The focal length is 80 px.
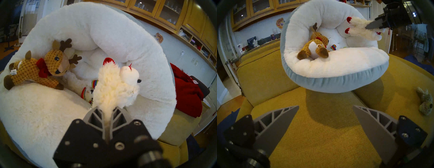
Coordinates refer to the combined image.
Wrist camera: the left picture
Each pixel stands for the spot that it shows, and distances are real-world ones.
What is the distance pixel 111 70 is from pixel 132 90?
44 millimetres

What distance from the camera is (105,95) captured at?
0.372 ft

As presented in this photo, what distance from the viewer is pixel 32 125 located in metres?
0.115

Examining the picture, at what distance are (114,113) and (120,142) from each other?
0.146ft

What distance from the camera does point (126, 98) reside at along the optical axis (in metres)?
0.116

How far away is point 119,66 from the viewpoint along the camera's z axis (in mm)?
302

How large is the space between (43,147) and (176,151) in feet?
1.978

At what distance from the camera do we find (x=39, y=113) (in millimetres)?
131

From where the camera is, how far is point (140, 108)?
24.0cm

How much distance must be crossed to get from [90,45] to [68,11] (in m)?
0.109

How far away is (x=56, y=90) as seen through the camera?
0.206m

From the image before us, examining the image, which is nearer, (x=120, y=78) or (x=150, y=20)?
(x=120, y=78)

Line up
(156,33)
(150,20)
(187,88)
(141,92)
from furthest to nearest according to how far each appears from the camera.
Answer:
1. (156,33)
2. (150,20)
3. (187,88)
4. (141,92)

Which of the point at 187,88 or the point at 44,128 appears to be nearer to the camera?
the point at 44,128

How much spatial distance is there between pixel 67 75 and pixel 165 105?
12.48 inches

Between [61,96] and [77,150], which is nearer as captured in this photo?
[77,150]

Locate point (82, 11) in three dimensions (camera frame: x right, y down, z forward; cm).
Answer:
(-5.6, -16.2, 16.2)

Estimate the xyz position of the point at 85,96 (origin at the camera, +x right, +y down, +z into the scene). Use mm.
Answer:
(-74, 46, 281)

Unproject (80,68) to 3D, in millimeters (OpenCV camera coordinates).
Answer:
(-103, -60, 323)

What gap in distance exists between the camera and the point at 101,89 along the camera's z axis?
11.8cm

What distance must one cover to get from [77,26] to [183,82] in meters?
0.525

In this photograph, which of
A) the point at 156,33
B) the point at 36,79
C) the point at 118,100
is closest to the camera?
the point at 118,100

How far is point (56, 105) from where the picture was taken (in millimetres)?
158
